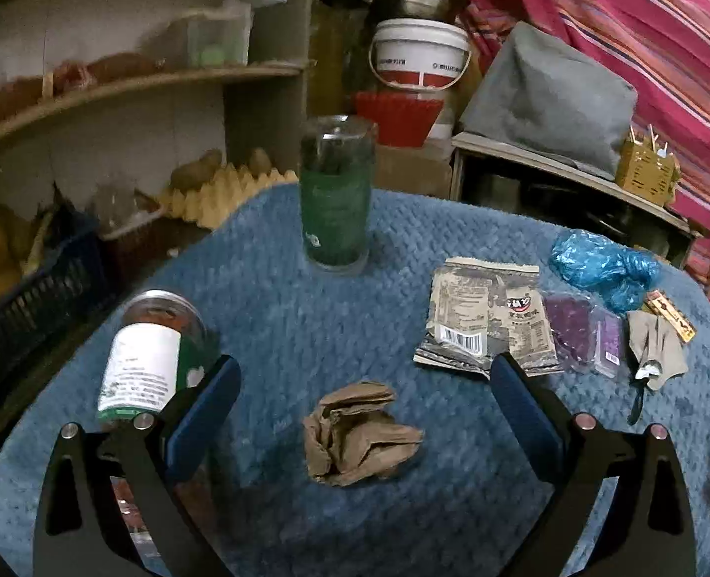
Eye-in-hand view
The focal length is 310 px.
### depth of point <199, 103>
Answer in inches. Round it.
Roughly 24 in

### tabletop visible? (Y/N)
Y

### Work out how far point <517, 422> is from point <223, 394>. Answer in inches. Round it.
Roughly 4 in

